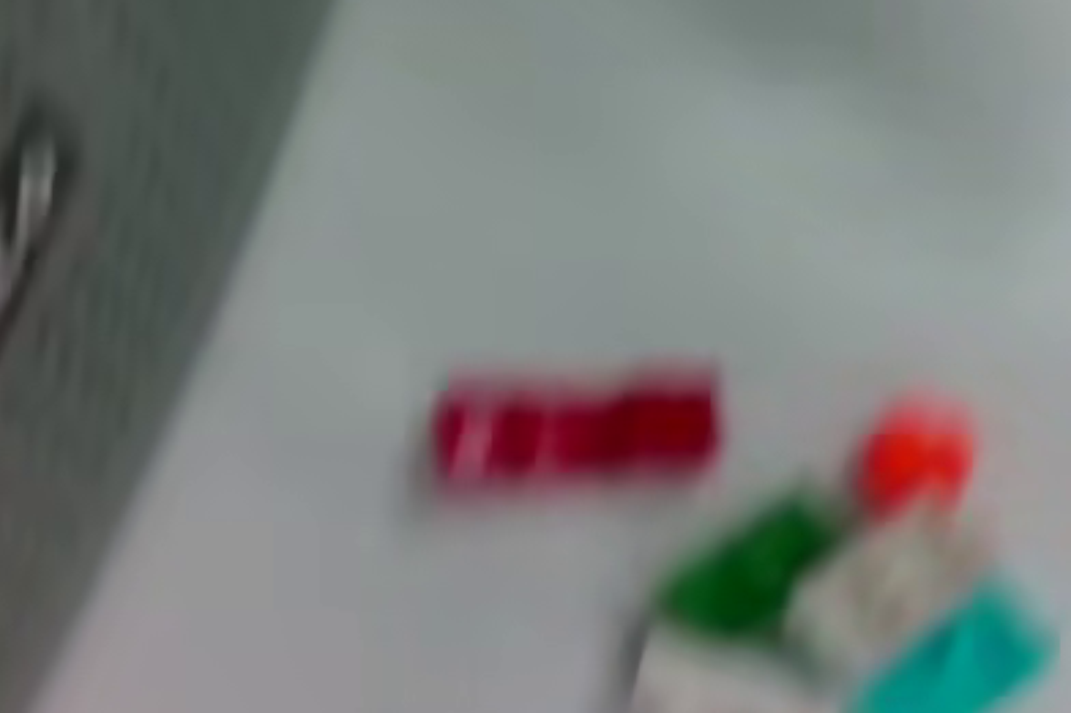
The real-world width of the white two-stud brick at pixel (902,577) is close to 0.017 m.
